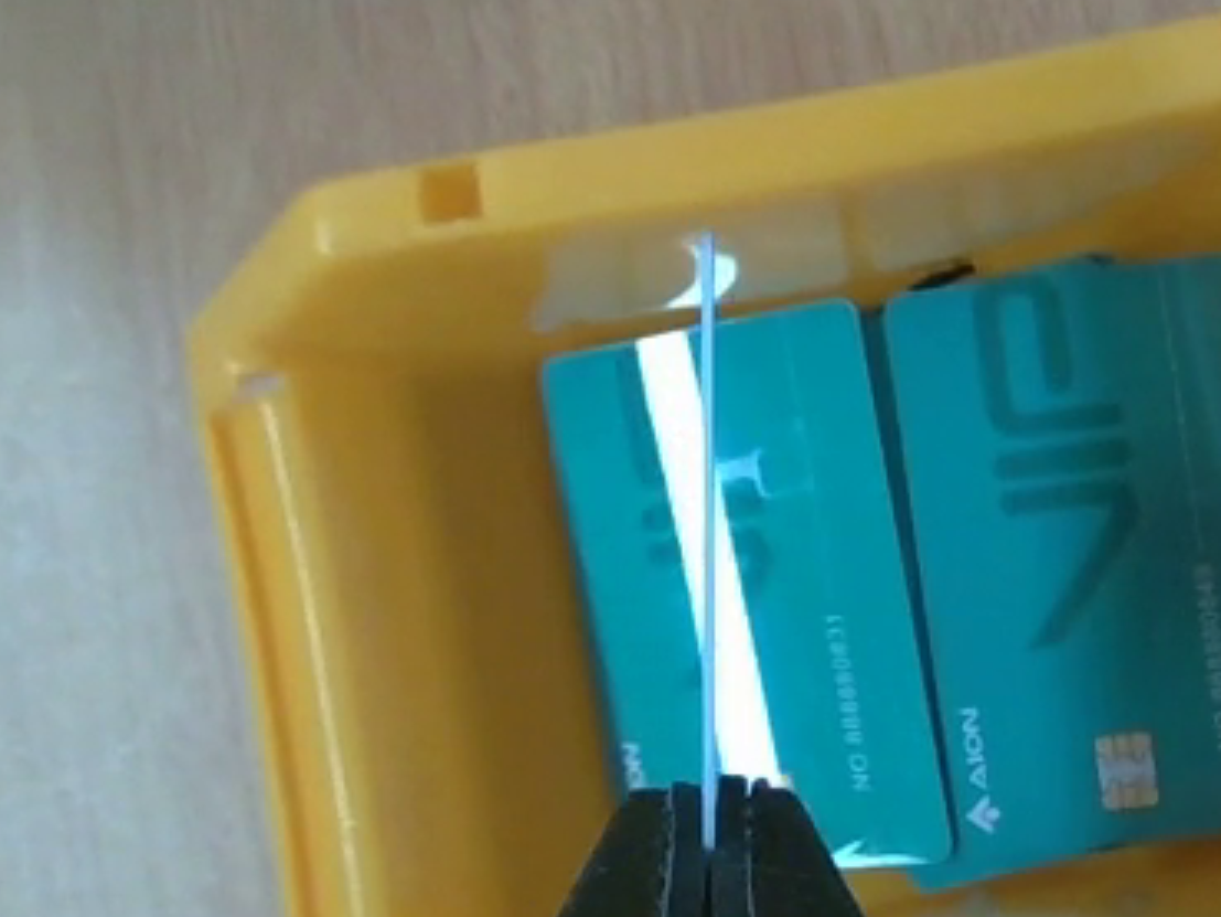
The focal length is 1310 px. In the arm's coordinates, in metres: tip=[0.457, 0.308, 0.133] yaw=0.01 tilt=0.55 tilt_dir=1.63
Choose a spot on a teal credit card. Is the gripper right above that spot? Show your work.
Teal credit card: pixel (1080, 412)
Where the gripper would land: (707, 855)
Offset right in the picture ≈ 0.052 m
Offset up in the picture ≈ 0.041 m
Picture right, in the arm's axes = (cos(yaw), sin(yaw)) = (cos(0.01), sin(0.01)) = (1.000, 0.010)
Picture up, in the arm's axes = (-sin(yaw), cos(yaw)) = (-0.010, 1.000)
Move = offset right × picture right + offset up × picture up = 0.052 × (1.000, 0.010) + 0.041 × (-0.010, 1.000) = (0.052, 0.042) m
New position = tip + move = (0.457, 0.308) + (0.052, 0.042) = (0.509, 0.350) m
Length of the move = √(0.052² + 0.042²) = 0.067 m
Lined up (within 0.02 m)? 0.067 ≥ 0.02, so no
